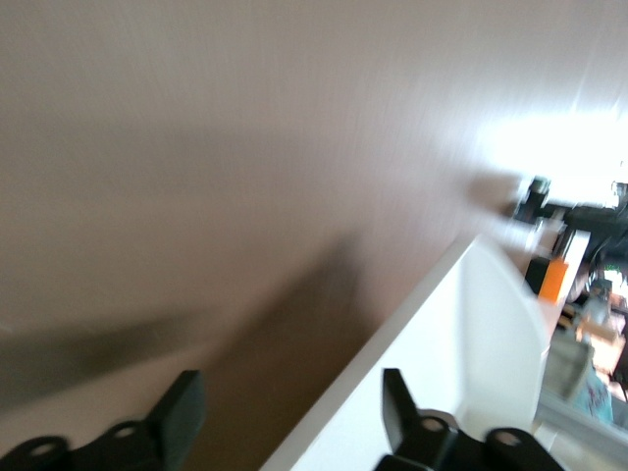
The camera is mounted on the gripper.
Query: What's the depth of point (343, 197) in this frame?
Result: ~272 millimeters
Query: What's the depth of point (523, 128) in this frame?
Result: ~489 millimeters
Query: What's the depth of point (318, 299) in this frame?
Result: ~289 millimeters
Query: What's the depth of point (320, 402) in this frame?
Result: ~181 millimeters
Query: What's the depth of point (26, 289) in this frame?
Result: ~148 millimeters
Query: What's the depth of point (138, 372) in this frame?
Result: ~196 millimeters
